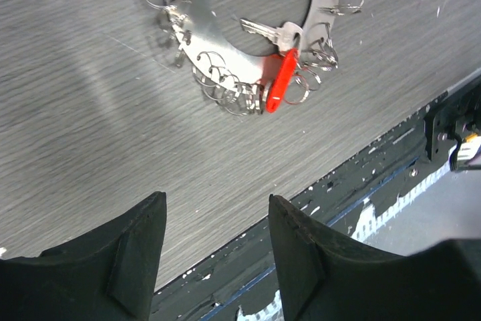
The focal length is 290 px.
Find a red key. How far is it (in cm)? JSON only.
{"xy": [276, 93], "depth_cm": 21.5}
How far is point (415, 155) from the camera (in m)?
0.36
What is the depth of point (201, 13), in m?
0.18
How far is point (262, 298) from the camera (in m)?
0.30
